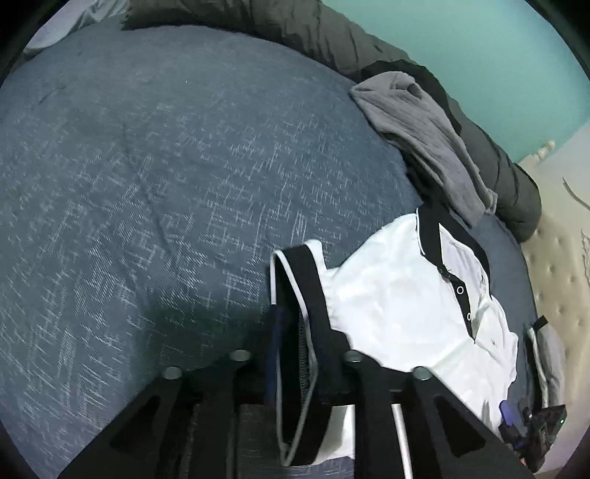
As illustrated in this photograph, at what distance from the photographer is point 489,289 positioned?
314 millimetres

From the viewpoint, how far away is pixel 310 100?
0.300 meters

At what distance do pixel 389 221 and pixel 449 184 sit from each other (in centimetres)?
24.9

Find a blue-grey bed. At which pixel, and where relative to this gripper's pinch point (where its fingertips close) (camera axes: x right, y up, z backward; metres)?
(155, 192), offset (-0.103, 0.079, -0.011)

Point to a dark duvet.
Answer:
(313,33)

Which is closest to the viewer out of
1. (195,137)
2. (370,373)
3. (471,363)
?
(370,373)

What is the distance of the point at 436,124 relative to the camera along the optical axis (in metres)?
0.356

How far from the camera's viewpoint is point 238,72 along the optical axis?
0.853 feet

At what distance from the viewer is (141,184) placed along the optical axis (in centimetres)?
13.8

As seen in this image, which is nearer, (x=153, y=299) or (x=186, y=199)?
(x=153, y=299)

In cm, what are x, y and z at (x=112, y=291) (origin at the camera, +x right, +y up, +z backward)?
(-10.9, -2.4, -10.3)

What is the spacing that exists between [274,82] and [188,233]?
0.292 meters

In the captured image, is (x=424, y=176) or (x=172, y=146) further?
(x=424, y=176)

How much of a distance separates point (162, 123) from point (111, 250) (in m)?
0.137

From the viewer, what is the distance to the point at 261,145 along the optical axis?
20.9cm

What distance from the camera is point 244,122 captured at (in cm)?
21.4

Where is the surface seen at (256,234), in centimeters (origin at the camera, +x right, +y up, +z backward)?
(-2.9, 1.3, -16.6)

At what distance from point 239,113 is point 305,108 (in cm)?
11.2

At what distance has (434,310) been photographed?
21.8 cm
